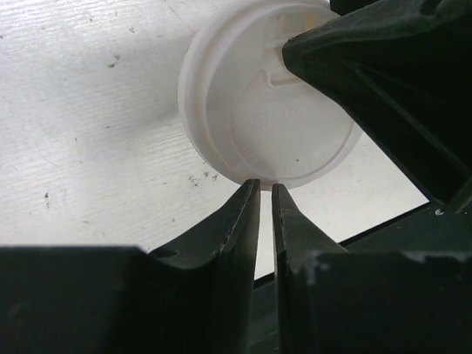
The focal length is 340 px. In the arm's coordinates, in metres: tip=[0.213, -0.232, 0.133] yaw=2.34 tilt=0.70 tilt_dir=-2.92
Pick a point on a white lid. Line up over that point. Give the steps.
White lid: at (258, 123)
Going straight down, the gripper lands at: (262, 185)
Error right in the picture ≈ -0.002 m
Error up in the picture ≈ 0.028 m
Picture right, in the arm's axes = (cos(yaw), sin(yaw)) = (cos(2.34), sin(2.34)) = (-0.696, 0.718)
Picture up, in the arm's axes = (-sin(yaw), cos(yaw)) = (-0.718, -0.696)
Move = error right × picture right + error up × picture up = -0.002 × (-0.696, 0.718) + 0.028 × (-0.718, -0.696) = (-0.019, -0.021) m
Goal = tip + move = (0.213, -0.232) + (-0.019, -0.021) = (0.194, -0.253) m
Length of the move = √((-0.019)² + (-0.021)²) = 0.028 m
Already lined up (within 0.02 m)? 0.028 ≥ 0.02, so no
